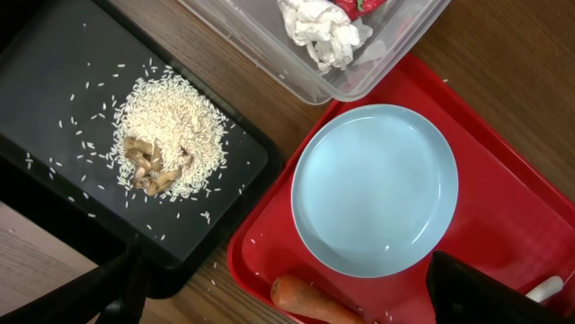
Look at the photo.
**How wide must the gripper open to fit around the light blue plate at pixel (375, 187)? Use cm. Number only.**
18.2

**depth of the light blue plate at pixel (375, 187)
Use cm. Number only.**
32.5

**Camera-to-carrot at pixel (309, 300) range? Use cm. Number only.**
30.0

